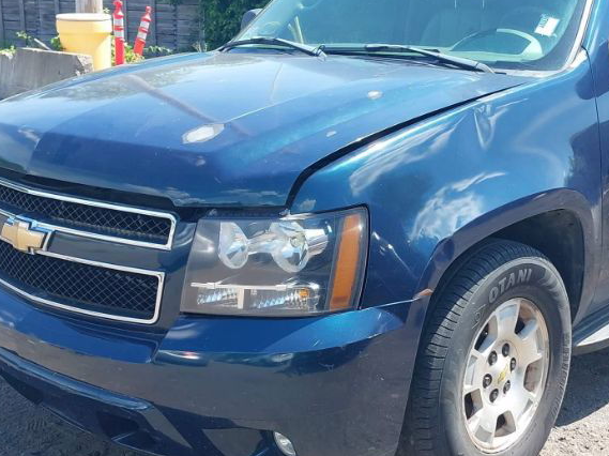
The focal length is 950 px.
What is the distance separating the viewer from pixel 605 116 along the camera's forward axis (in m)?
3.41

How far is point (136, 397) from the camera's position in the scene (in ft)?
9.07

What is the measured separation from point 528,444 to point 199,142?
1.56 metres

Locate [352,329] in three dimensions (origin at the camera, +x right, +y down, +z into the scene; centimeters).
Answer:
(13, 28, 264)

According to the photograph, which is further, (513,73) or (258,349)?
(513,73)

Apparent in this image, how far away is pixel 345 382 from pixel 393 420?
257mm

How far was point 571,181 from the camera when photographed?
3.21 metres

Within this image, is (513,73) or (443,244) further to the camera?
(513,73)

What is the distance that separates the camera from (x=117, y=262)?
111 inches

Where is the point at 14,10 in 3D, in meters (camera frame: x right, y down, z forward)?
(-6.48, -4.90, 22.23)

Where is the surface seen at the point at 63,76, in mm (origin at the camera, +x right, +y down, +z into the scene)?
(-2789, -1766, 11460)

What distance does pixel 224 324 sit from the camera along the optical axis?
267 centimetres

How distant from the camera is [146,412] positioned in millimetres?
2756

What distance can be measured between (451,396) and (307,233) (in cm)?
72

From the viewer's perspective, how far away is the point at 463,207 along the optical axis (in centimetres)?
284

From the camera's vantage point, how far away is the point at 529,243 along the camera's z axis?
334cm

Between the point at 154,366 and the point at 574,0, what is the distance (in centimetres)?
214

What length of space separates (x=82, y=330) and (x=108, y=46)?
9.54m

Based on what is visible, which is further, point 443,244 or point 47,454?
point 47,454

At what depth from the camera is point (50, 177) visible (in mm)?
2984

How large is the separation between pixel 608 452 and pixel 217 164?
198 cm
